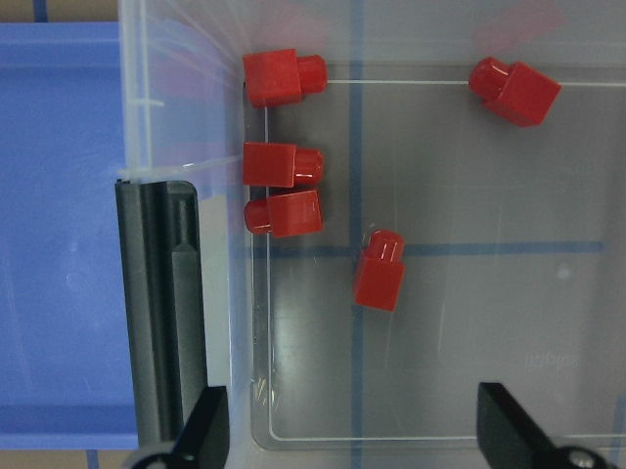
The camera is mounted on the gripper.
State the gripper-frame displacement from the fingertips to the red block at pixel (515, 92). 5.0 inches to the right, then 5.5 inches up, then 6.9 inches forward
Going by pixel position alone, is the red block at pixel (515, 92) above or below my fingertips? above
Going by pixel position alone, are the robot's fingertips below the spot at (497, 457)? no
